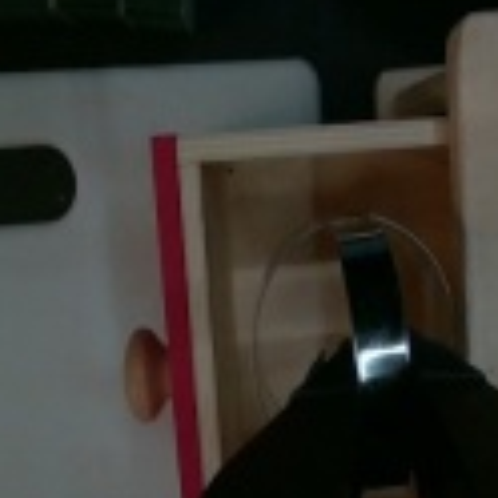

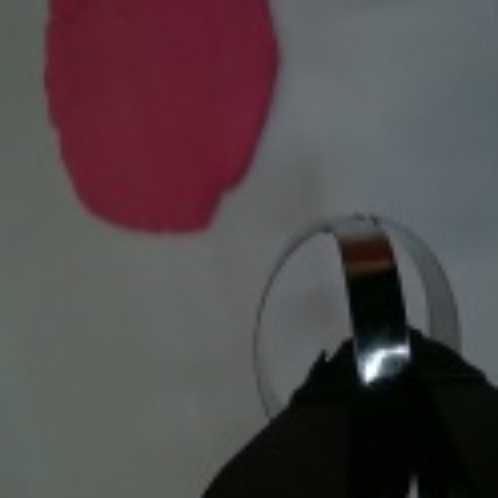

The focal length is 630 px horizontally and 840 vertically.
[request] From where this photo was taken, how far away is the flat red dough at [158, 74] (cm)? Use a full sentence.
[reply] Seen from the camera, the flat red dough at [158, 74] lies at a depth of 26.7 cm.
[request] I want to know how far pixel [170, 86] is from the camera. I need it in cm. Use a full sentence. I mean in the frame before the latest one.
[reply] Pixel [170, 86] has a depth from the camera of 29.0 cm.
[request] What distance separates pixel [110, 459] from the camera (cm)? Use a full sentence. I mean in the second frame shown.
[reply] Pixel [110, 459] sits 30.2 cm from the camera.
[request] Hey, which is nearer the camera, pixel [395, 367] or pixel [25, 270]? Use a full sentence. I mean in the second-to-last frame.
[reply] In the comparison between pixel [395, 367] and pixel [25, 270], the closer to the camera is pixel [395, 367].
